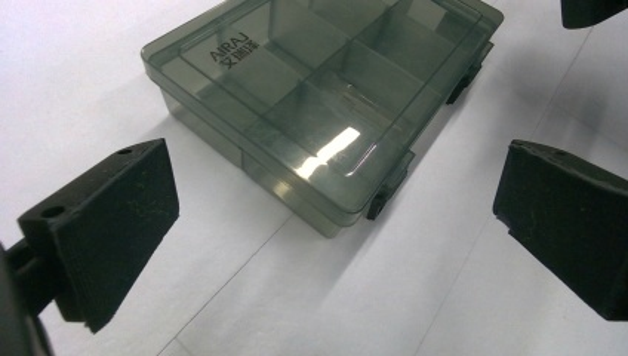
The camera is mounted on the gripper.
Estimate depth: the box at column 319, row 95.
16.9 cm
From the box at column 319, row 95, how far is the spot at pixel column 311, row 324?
11.5 cm
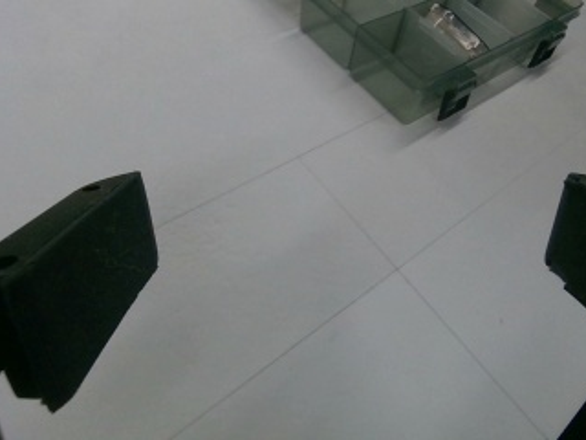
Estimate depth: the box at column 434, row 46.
27.2 cm
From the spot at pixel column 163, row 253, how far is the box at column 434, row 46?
22.6 cm
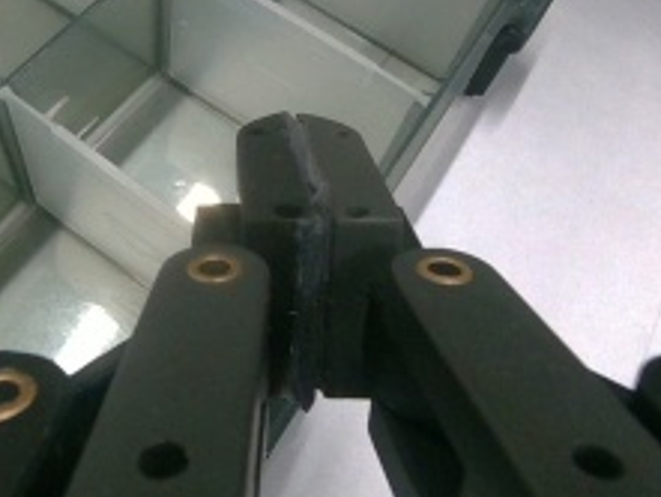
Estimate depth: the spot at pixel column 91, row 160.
10.4 cm
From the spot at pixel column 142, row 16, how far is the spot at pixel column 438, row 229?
8.6 cm
